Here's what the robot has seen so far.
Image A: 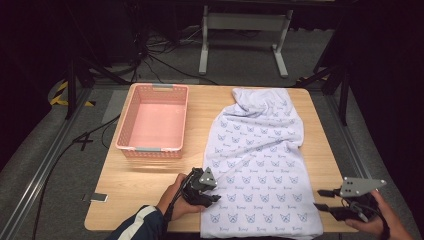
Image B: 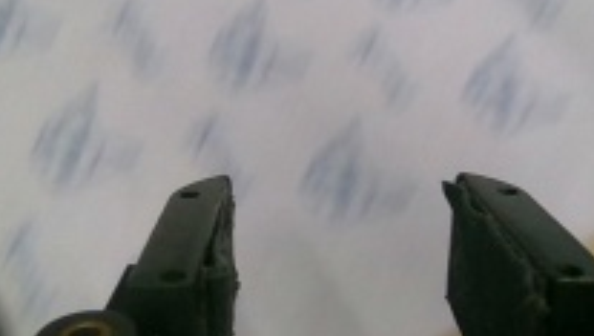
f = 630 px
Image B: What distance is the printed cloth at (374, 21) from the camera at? approximately 22.4 cm
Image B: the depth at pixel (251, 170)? approximately 19.7 cm
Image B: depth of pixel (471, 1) approximately 23.0 cm
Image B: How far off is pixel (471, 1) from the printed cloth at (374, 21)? approximately 3.8 cm
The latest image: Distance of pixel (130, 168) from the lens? approximately 19.6 cm
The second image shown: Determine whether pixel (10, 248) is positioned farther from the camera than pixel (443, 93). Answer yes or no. no
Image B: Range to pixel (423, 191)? approximately 19.7 cm
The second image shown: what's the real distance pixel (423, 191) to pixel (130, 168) approximately 9.2 cm
